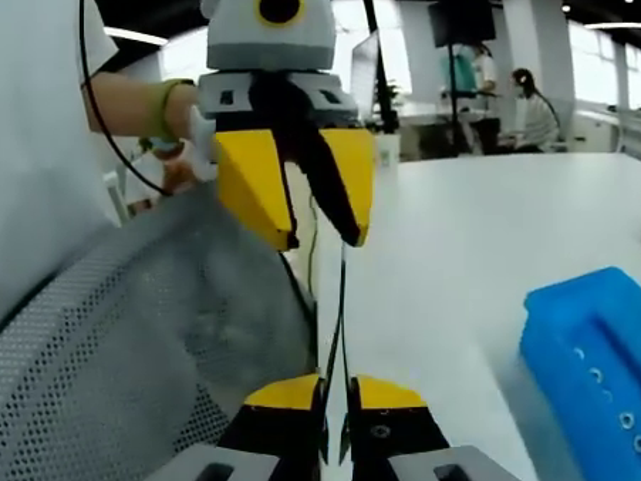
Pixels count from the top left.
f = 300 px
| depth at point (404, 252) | 36 cm |
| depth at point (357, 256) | 36 cm |
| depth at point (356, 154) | 12 cm |
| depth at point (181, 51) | 358 cm |
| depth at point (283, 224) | 9 cm |
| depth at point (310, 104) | 14 cm |
